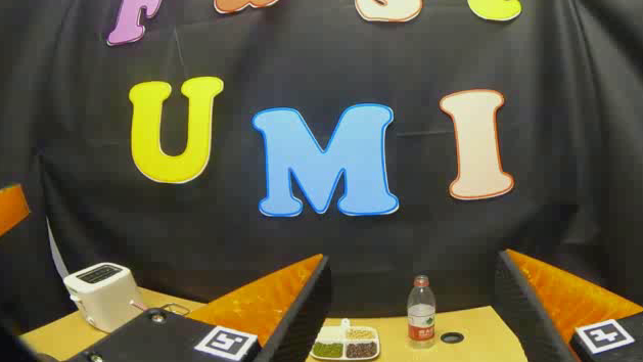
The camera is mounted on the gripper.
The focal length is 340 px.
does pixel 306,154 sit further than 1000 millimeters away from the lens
nope
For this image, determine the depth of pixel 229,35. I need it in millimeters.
approx. 818 millimeters
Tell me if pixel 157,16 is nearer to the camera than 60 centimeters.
nope
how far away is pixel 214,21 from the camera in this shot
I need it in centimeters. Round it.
approx. 82 centimeters
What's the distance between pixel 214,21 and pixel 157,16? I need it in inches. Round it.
approx. 9 inches
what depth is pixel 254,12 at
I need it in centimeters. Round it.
approx. 80 centimeters
